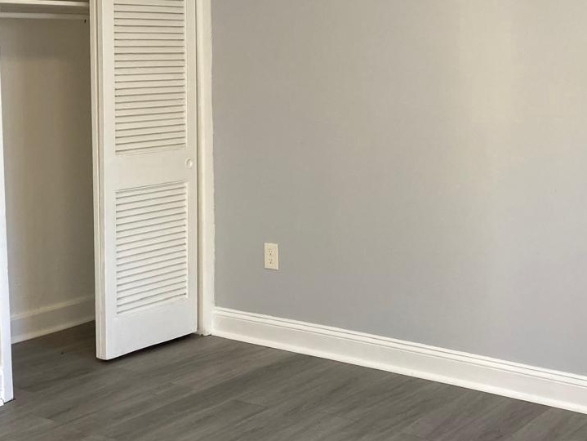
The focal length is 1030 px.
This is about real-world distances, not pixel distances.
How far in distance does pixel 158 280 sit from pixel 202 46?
1.07m

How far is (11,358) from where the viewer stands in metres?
4.45

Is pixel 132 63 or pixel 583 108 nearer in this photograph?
pixel 583 108

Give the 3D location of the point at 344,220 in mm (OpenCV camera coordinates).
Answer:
(223, -2, 4425)

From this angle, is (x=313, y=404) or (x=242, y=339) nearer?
(x=313, y=404)

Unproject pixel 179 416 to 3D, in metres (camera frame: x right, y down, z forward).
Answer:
(-0.42, 0.72, 3.92)

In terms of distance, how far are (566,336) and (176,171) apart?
1875 millimetres

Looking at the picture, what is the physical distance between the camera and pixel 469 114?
398 centimetres

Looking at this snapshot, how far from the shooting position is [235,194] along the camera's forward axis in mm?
4782

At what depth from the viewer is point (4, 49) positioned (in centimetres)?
465

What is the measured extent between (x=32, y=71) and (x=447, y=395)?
236 cm

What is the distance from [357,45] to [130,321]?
1.54 meters

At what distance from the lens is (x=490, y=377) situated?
161 inches

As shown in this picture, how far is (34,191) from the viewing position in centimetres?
488

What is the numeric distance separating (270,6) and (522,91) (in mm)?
1267

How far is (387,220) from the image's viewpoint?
4291 millimetres

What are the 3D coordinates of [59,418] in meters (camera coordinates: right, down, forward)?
(-0.85, 0.72, 3.91)

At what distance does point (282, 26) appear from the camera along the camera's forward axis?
14.7 ft

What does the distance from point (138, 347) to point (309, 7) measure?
1658mm

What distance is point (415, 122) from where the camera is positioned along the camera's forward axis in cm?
414
